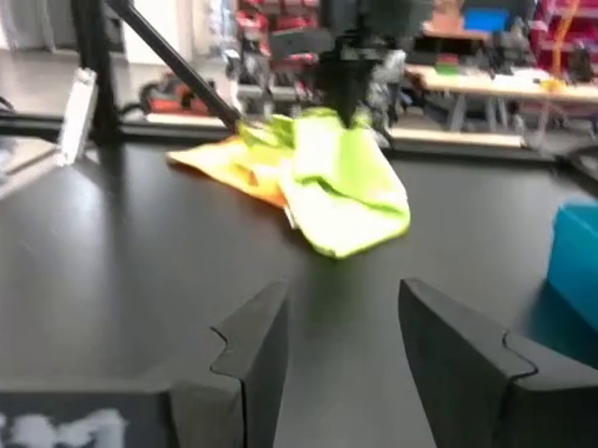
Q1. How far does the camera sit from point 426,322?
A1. 0.085 m

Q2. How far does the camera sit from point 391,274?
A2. 0.342 m

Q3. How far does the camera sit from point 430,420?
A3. 0.085 m

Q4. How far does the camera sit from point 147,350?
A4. 0.254 m

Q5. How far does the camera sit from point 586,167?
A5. 0.581 m

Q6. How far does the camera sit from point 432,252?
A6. 0.377 m

